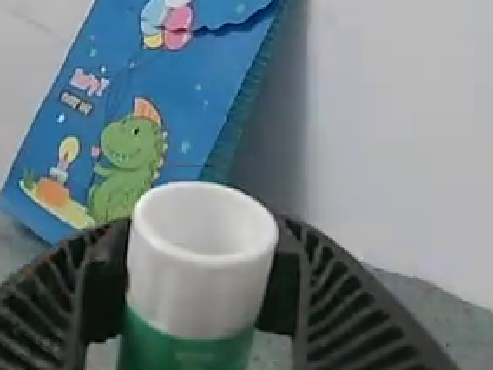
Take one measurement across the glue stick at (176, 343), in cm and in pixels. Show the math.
Physical size ≈ 2.0 cm
Opposite edges: (120, 335), (250, 354)
Size in pixels = √((250 − 120)² + (354 − 335)²) = 131 px
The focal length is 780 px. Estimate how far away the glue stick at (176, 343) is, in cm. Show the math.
Depth = focal length × physical size ÷ size in pixels = 780 × 2.0 ÷ 131 = 11.9 cm
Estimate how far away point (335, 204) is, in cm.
59.0
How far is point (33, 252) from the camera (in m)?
0.602
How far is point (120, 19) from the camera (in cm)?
64.7
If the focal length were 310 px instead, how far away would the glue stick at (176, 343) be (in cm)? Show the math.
Depth = focal length × physical size ÷ size in pixels = 310 × 2.0 ÷ 131 = 4.7 cm
